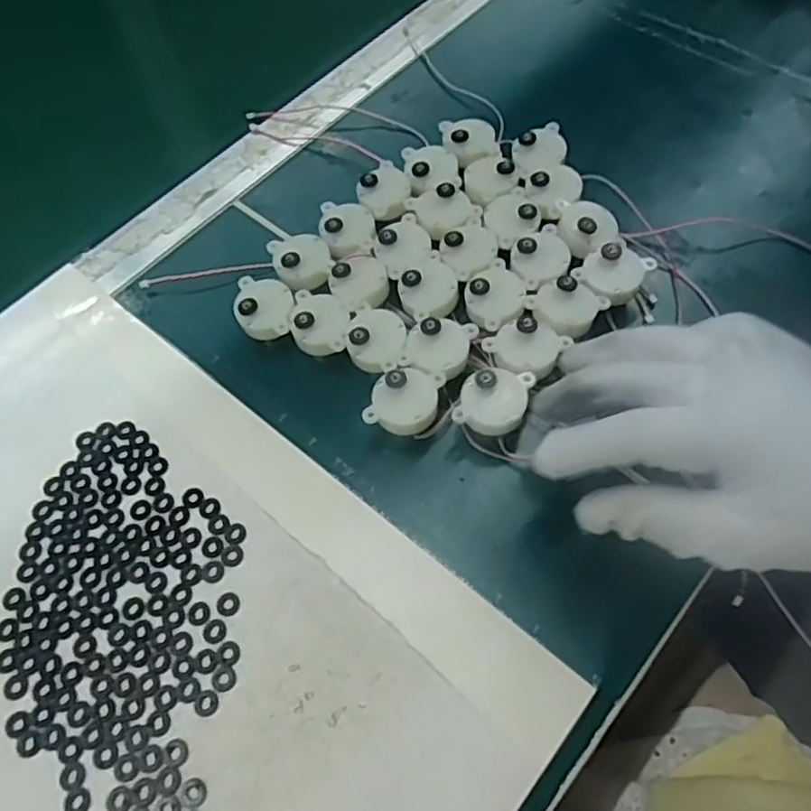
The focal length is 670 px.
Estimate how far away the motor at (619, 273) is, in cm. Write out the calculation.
Opposite edges: (589, 254), (638, 291)
True span ~ 3.4 cm
Apparent span = sqrt((638 - 589)**2 + (291 - 254)**2) = 61 px
Depth = focal length * true span / apparent span = 670 * 3.4 / 61 = 37.3 cm
